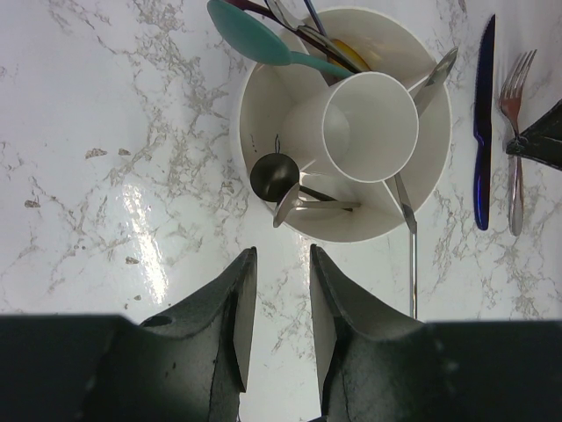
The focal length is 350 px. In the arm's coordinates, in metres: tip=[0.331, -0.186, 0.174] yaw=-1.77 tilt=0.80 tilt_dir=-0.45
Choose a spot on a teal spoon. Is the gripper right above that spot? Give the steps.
Teal spoon: pixel (247, 34)
Going straight down, the gripper lands at: (239, 212)
Gap right in the picture: about -0.013 m, ignoring height (the point only appears right of the landing spot because of the viewpoint)
Gap up in the picture: about 0.093 m
Picture right, in the arm's axes = (cos(yaw), sin(yaw)) = (cos(-1.77), sin(-1.77)) = (-0.198, -0.980)
Picture up, in the arm's axes = (-sin(yaw), cos(yaw)) = (0.980, -0.198)
Move = gap right * picture right + gap up * picture up = -0.013 * (-0.198, -0.980) + 0.093 * (0.980, -0.198) = (0.094, -0.006) m
Goal = tip + move = (0.331, -0.186) + (0.094, -0.006) = (0.425, -0.192) m
Distance to move = sqrt(0.094^2 + (-0.006)^2) = 0.094 m
Lined up (within 0.02 m)? 0.094 >= 0.02, so no
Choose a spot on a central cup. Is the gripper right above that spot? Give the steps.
Central cup: pixel (354, 132)
Going straight down, the gripper lands at: (239, 212)
Gap right in the picture: about 0.089 m
Gap up in the picture: about 0.068 m
Picture right, in the arm's axes = (cos(yaw), sin(yaw)) = (cos(-1.77), sin(-1.77)) = (-0.198, -0.980)
Picture up, in the arm's axes = (-sin(yaw), cos(yaw)) = (0.980, -0.198)
Move = gap right * picture right + gap up * picture up = 0.089 * (-0.198, -0.980) + 0.068 * (0.980, -0.198) = (0.049, -0.101) m
Goal = tip + move = (0.331, -0.186) + (0.049, -0.101) = (0.380, -0.287) m
Distance to move = sqrt(0.049^2 + (-0.101)^2) = 0.112 m
Lined up (within 0.02 m)? 0.112 >= 0.02, so no
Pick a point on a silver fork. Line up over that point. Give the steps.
Silver fork: pixel (510, 97)
Going straight down, the gripper lands at: (239, 212)
Gap right in the picture: about 0.284 m
Gap up in the picture: about 0.113 m
Picture right, in the arm's axes = (cos(yaw), sin(yaw)) = (cos(-1.77), sin(-1.77)) = (-0.198, -0.980)
Picture up, in the arm's axes = (-sin(yaw), cos(yaw)) = (0.980, -0.198)
Move = gap right * picture right + gap up * picture up = 0.284 * (-0.198, -0.980) + 0.113 * (0.980, -0.198) = (0.055, -0.301) m
Goal = tip + move = (0.331, -0.186) + (0.055, -0.301) = (0.386, -0.487) m
Distance to move = sqrt(0.055^2 + (-0.301)^2) = 0.306 m
Already lined up (within 0.02 m)? 0.306 >= 0.02, so no
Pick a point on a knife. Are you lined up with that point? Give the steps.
Knife: pixel (485, 76)
Going straight down, the gripper lands at: (239, 212)
Gap right in the picture: about 0.247 m
Gap up in the picture: about 0.130 m
Picture right, in the arm's axes = (cos(yaw), sin(yaw)) = (cos(-1.77), sin(-1.77)) = (-0.198, -0.980)
Picture up, in the arm's axes = (-sin(yaw), cos(yaw)) = (0.980, -0.198)
Move = gap right * picture right + gap up * picture up = 0.247 * (-0.198, -0.980) + 0.130 * (0.980, -0.198) = (0.078, -0.268) m
Goal = tip + move = (0.331, -0.186) + (0.078, -0.268) = (0.409, -0.454) m
Distance to move = sqrt(0.078^2 + (-0.268)^2) = 0.279 m
Lined up (within 0.02 m)? 0.279 >= 0.02, so no
